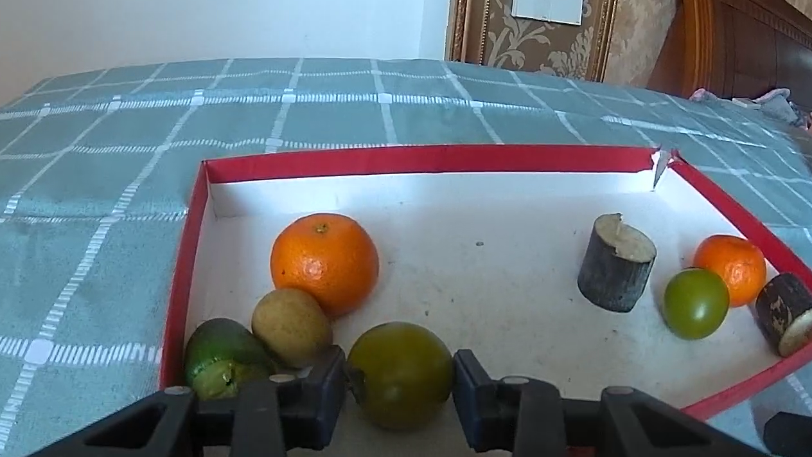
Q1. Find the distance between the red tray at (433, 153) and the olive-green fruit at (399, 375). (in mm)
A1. about 167 mm

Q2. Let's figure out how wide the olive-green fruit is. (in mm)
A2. about 30 mm

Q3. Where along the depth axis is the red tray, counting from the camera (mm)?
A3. about 272 mm

